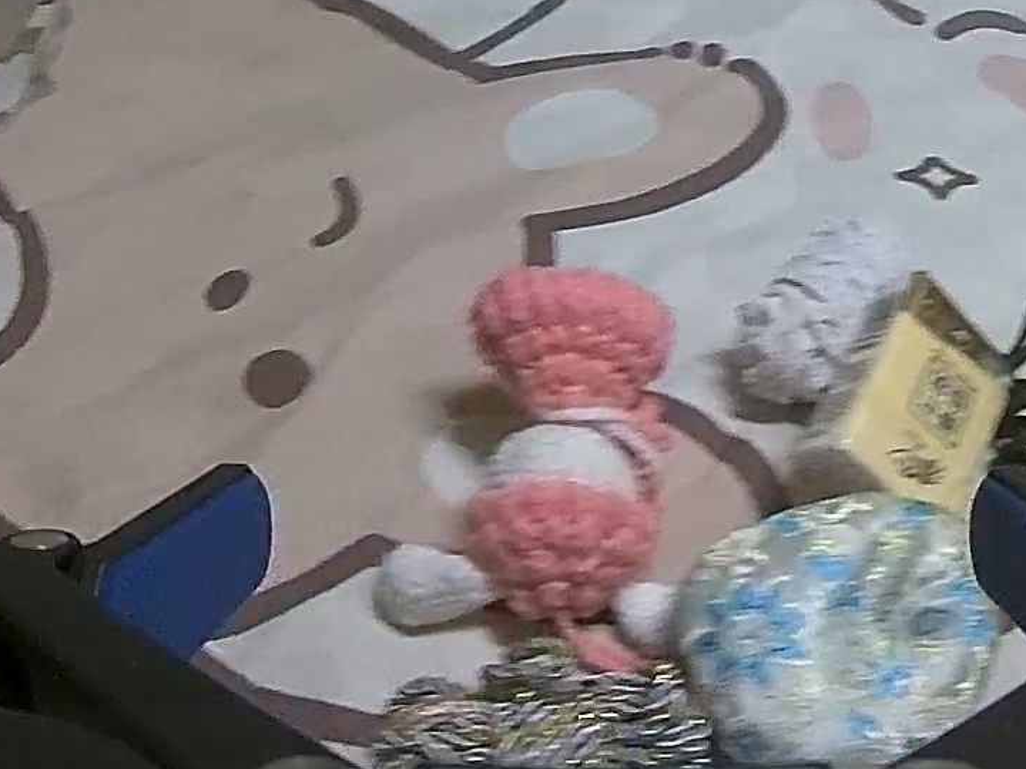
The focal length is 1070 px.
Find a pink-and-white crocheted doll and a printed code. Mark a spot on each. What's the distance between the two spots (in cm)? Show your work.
Pink-and-white crocheted doll: pixel (567, 442), depth ≈ 30.1 cm
Printed code: pixel (924, 399), depth ≈ 32.1 cm
Gap across the image ≈ 11.0 cm
Depth gap = 32.1 − 30.1 = 2.0 cm
Distance = √(gap across the image² + depth gap²) = √(11.0² + 2.0²) = 11.2 cm
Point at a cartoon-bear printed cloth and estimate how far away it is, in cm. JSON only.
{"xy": [225, 185], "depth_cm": 42.1}
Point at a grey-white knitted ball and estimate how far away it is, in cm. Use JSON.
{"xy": [817, 314], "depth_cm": 35.1}
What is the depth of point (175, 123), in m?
0.434
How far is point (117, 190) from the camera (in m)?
0.406
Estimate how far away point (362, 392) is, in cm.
35.7
